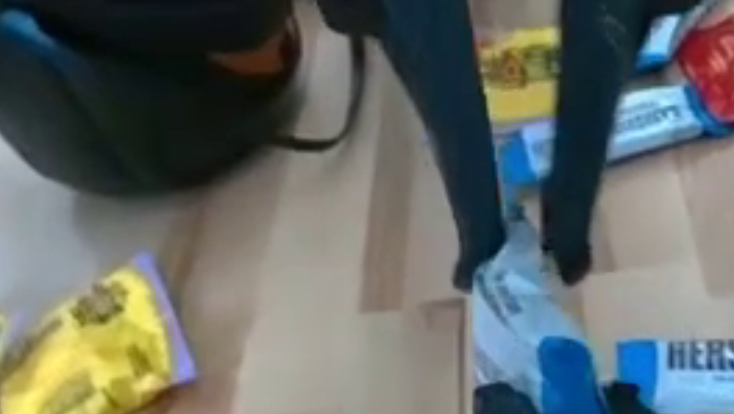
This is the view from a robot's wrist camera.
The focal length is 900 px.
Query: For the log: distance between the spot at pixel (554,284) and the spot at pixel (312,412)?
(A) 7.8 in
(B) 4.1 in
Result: A
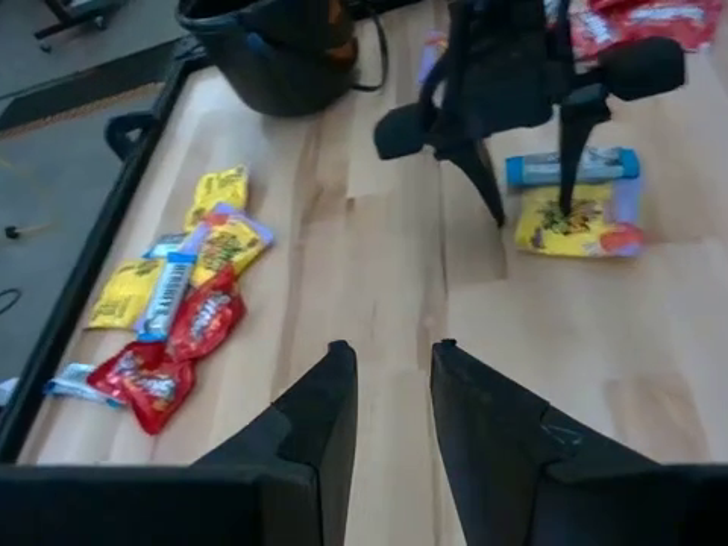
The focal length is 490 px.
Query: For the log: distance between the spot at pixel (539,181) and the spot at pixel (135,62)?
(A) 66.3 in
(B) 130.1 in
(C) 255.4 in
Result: B
